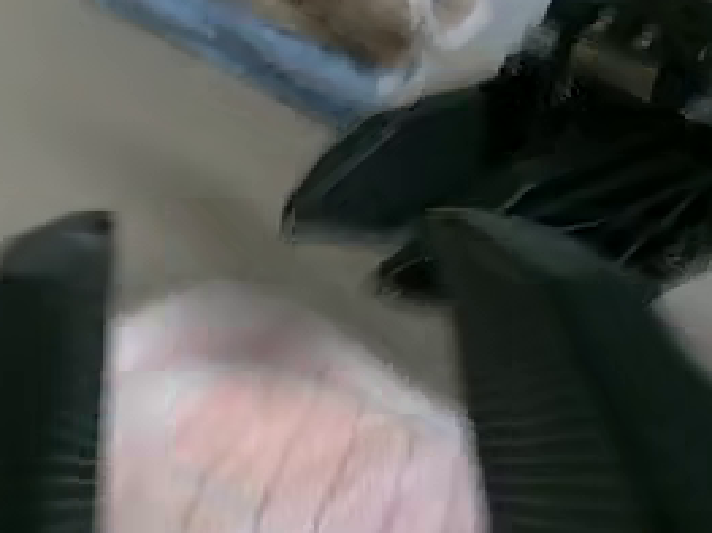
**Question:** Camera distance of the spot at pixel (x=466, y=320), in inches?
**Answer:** 3.8 inches

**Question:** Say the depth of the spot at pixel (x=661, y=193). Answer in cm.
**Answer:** 22.2 centimetres

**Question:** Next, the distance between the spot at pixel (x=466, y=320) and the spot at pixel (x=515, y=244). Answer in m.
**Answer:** 0.008 metres

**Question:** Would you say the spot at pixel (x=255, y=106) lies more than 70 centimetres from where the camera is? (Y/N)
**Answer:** N

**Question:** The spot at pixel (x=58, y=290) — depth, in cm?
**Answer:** 8.0 centimetres

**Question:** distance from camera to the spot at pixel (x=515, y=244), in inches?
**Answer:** 3.7 inches

